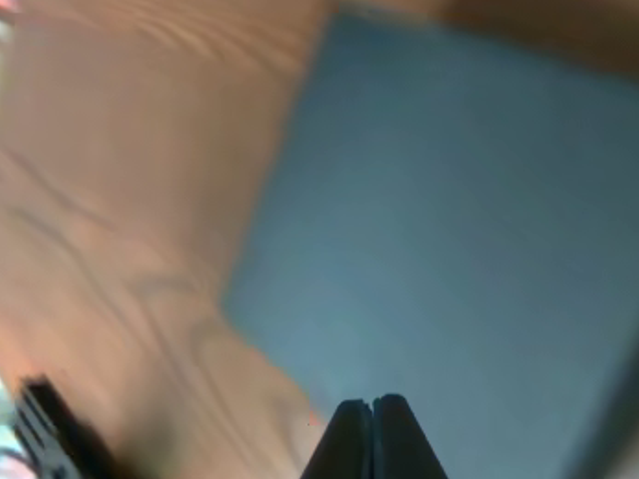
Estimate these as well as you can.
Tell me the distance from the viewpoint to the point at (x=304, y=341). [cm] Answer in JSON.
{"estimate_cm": 29.4}

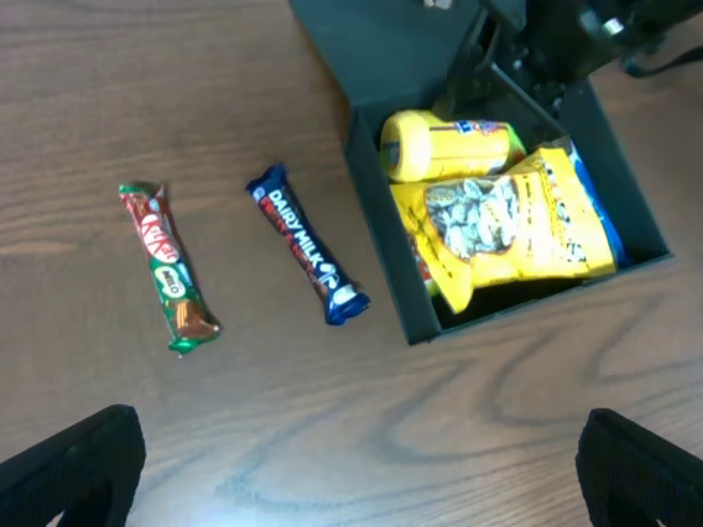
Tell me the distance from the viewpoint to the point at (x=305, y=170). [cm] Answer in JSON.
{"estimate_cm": 42.3}

